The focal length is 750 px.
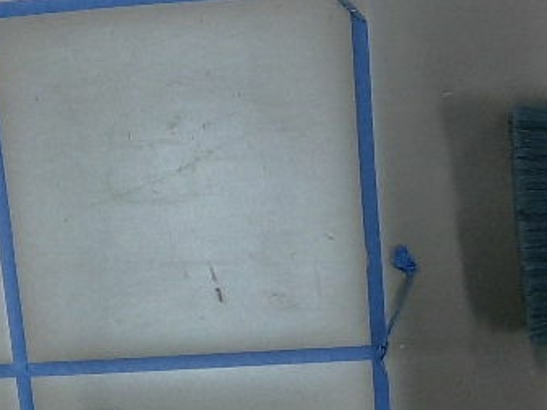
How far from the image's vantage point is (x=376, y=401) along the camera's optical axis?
50.3cm

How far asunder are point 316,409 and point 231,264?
0.368 feet

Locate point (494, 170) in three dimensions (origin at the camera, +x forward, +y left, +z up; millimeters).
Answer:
(468, -138, 22)

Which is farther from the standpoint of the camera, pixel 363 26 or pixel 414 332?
pixel 414 332

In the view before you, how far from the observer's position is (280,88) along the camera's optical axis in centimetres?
46.9

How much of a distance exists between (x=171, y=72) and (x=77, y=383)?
0.219 metres

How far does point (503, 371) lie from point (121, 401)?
254 millimetres

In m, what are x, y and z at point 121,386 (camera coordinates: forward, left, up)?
(0.519, 0.102, -0.121)

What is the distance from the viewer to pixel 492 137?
0.464 metres

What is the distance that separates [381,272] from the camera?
0.486 metres

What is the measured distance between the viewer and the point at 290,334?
0.500 meters

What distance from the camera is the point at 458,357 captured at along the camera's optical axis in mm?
493

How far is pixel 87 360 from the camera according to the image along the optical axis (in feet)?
1.697

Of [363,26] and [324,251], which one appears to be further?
[324,251]

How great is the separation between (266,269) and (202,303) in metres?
0.048

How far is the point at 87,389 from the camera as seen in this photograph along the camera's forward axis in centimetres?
52.1

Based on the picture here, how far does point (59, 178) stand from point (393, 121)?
218 mm

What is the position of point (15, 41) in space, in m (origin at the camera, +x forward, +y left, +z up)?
(0.479, 0.164, 0.104)

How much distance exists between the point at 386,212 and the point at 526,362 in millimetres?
134

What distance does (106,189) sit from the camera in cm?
49.3
